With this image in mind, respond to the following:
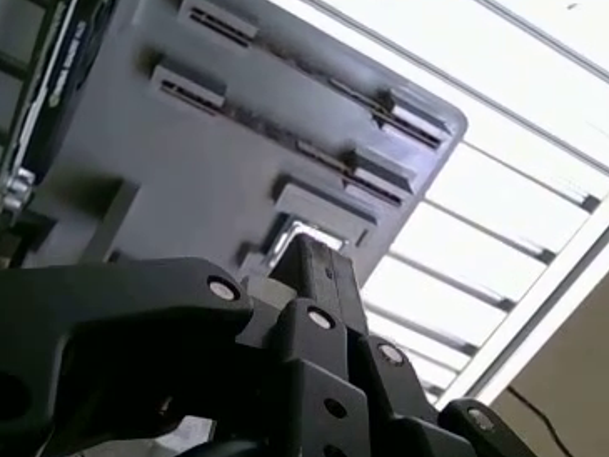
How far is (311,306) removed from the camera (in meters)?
0.12

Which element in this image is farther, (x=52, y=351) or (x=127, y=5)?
(x=127, y=5)

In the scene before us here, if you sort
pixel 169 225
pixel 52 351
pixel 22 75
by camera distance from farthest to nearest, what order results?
pixel 169 225, pixel 22 75, pixel 52 351

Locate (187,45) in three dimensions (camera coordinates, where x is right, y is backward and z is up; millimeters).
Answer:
(-57, -332, 89)

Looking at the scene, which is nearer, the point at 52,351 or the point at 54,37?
the point at 52,351

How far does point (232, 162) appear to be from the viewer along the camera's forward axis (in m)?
0.36

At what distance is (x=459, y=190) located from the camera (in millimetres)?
380

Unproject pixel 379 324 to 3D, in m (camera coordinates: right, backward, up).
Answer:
(0.048, -0.420, -0.062)

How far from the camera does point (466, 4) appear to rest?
33.7cm

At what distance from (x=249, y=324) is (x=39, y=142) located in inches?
7.85

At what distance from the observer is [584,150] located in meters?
0.37

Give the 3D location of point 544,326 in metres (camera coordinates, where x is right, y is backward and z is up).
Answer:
(0.155, -0.424, -0.063)

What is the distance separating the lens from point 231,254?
0.39 meters

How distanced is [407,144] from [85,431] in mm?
290

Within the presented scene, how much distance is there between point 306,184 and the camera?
367 millimetres

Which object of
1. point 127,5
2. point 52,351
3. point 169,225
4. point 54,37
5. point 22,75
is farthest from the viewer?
point 169,225

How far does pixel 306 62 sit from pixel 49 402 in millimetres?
289

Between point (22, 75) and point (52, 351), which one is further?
point (22, 75)

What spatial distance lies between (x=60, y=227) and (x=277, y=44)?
0.524 feet

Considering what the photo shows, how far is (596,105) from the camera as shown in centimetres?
36.2

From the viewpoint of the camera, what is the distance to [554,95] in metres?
0.36

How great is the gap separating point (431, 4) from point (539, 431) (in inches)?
55.90

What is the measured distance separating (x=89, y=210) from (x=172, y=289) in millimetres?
287
